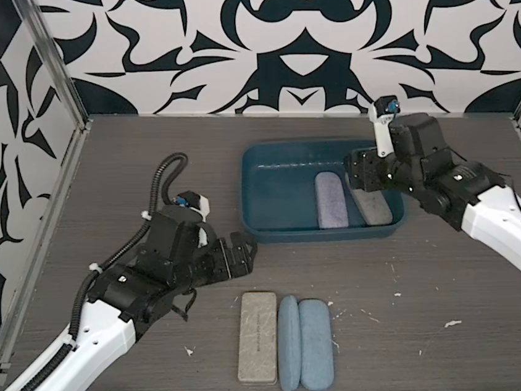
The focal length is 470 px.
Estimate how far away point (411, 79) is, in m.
1.193
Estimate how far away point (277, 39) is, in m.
1.099
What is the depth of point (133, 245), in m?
0.611
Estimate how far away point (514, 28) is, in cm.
108.3
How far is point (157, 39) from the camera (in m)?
1.095
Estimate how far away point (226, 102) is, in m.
1.250
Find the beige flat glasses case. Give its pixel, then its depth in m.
(257, 337), 0.839 m
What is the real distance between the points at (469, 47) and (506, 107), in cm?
25.0
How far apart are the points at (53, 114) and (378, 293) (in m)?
0.857
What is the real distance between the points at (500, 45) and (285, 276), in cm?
74.6
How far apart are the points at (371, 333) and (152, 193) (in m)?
0.519
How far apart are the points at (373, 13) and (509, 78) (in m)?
0.427
